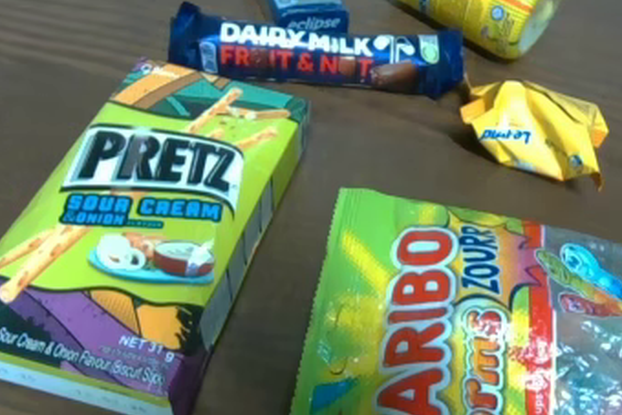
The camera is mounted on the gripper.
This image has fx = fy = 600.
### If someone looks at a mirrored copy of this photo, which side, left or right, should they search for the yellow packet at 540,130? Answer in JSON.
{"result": "left"}

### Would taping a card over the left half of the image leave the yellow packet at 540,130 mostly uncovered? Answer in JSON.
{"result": "yes"}

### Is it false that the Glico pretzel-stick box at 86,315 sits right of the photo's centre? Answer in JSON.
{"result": "yes"}

